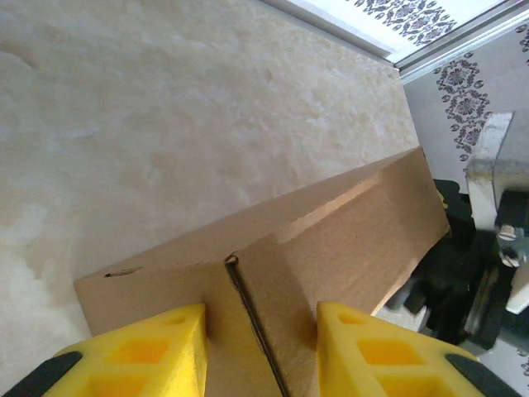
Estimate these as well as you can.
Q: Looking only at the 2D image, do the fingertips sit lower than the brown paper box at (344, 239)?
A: yes
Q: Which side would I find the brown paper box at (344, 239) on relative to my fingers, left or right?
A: right
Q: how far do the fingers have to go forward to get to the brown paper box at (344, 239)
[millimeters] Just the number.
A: 32
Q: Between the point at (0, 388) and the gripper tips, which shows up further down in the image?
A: the point at (0, 388)
